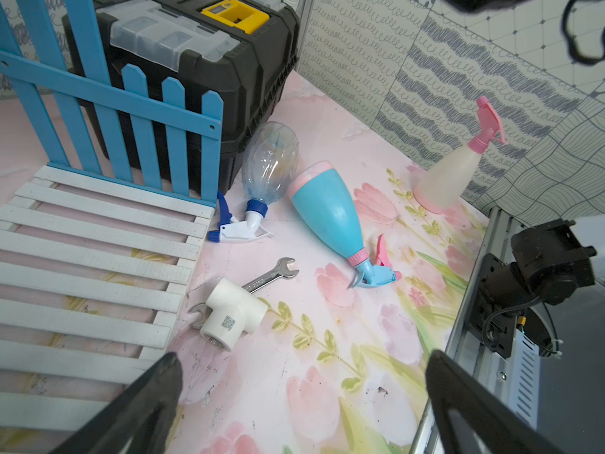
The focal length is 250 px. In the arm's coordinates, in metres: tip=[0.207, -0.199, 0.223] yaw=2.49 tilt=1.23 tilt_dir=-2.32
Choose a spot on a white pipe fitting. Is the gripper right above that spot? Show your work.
White pipe fitting: at (233, 311)
Spot straight below the gripper: (249, 432)
Offset right in the picture ≈ -0.033 m
Offset up in the picture ≈ 0.091 m
Picture right, in the arm's axes = (cos(yaw), sin(yaw)) = (cos(2.49), sin(2.49)) = (-0.795, 0.606)
Picture up, in the arm's axes = (-sin(yaw), cos(yaw)) = (-0.606, -0.795)
Move = offset right × picture right + offset up × picture up = -0.033 × (-0.795, 0.606) + 0.091 × (-0.606, -0.795) = (-0.029, -0.092) m
Target = tip + move = (0.207, -0.199) + (-0.029, -0.092) = (0.178, -0.291) m
Distance to move = √((-0.029)² + (-0.092)²) = 0.096 m
Lined up (within 0.02 m)? 0.096 ≥ 0.02, so no
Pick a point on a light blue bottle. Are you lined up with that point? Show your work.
Light blue bottle: at (328, 212)
Spot straight below the gripper: (249, 432)
Offset right in the picture ≈ 0.074 m
Offset up in the picture ≈ 0.230 m
Picture right, in the arm's axes = (cos(yaw), sin(yaw)) = (cos(2.49), sin(2.49)) = (-0.795, 0.606)
Picture up, in the arm's axes = (-sin(yaw), cos(yaw)) = (-0.606, -0.795)
Move = offset right × picture right + offset up × picture up = 0.074 × (-0.795, 0.606) + 0.230 × (-0.606, -0.795) = (-0.198, -0.138) m
Target = tip + move = (0.207, -0.199) + (-0.198, -0.138) = (0.009, -0.337) m
Distance to move = √((-0.198)² + (-0.138)²) = 0.241 m
Lined up (within 0.02 m)? 0.241 ≥ 0.02, so no
